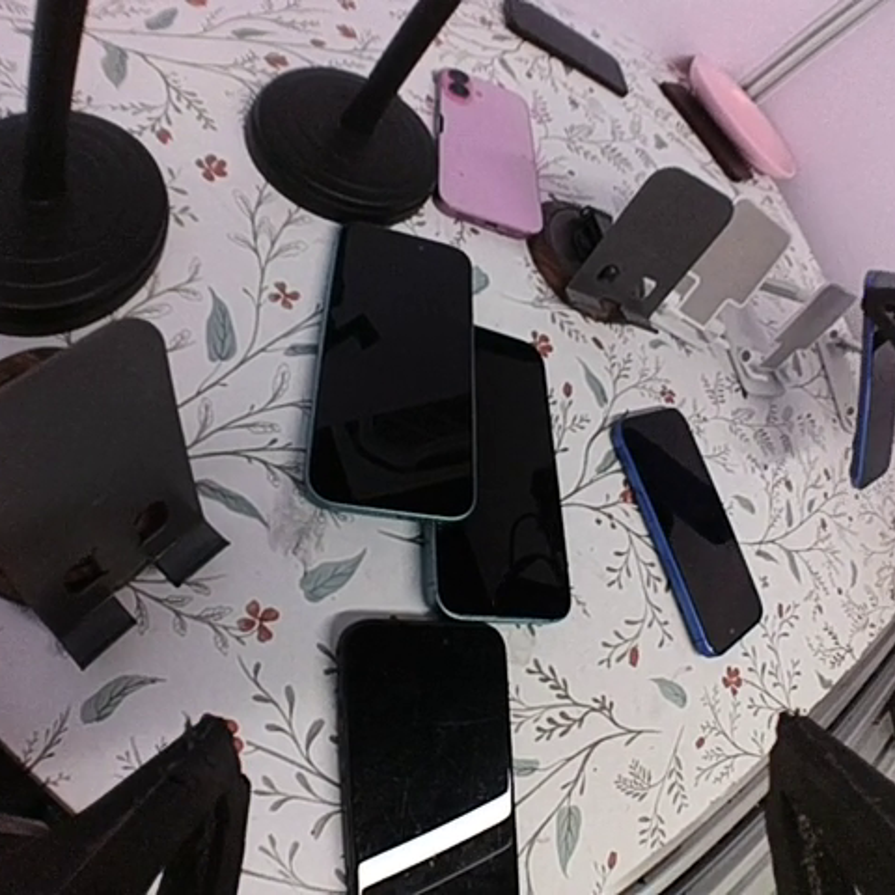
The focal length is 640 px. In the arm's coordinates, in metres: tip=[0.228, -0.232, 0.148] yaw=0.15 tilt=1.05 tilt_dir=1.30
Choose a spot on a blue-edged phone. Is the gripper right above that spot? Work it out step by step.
Blue-edged phone: pixel (681, 504)
Going straight down, the gripper lands at: (269, 735)
Offset right in the picture ≈ 0.218 m
Offset up in the picture ≈ 0.134 m
Picture right, in the arm's axes = (cos(yaw), sin(yaw)) = (cos(0.15), sin(0.15)) = (0.989, 0.149)
Picture up, in the arm's axes = (-sin(yaw), cos(yaw)) = (-0.149, 0.989)
Move = offset right × picture right + offset up × picture up = 0.218 × (0.989, 0.149) + 0.134 × (-0.149, 0.989) = (0.196, 0.165) m
Target = tip + move = (0.228, -0.232) + (0.196, 0.165) = (0.424, -0.067) m
Distance to move = √(0.196² + 0.165²) = 0.256 m
Lined up (within 0.02 m)? 0.256 ≥ 0.02, so no
